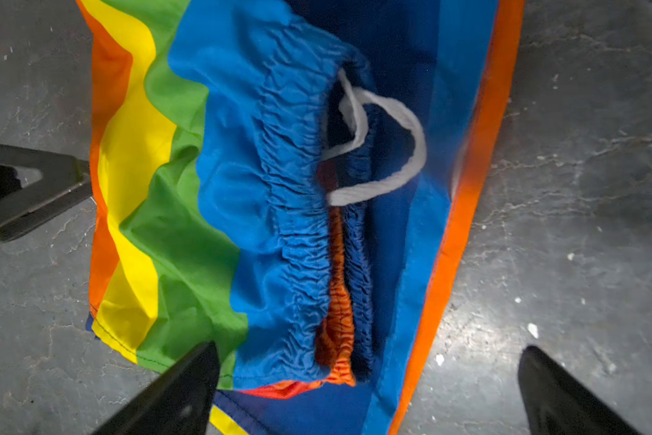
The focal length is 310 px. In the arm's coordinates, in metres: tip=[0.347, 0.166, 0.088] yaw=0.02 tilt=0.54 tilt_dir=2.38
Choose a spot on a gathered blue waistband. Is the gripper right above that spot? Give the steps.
Gathered blue waistband: pixel (299, 193)
Going straight down, the gripper lands at: (417, 277)
Error right in the picture ≈ -0.040 m
Error up in the picture ≈ 0.043 m
Picture right, in the arm's axes = (cos(yaw), sin(yaw)) = (cos(0.02), sin(0.02)) = (1.000, 0.020)
Picture up, in the arm's axes = (-sin(yaw), cos(yaw)) = (-0.020, 1.000)
Move = error right × picture right + error up × picture up = -0.040 × (1.000, 0.020) + 0.043 × (-0.020, 1.000) = (-0.041, 0.042) m
Goal = tip + move = (0.347, 0.166) + (-0.041, 0.042) = (0.306, 0.208) m
Distance to move = √((-0.041)² + 0.042²) = 0.059 m
Lined up (within 0.02 m)? 0.059 ≥ 0.02, so no
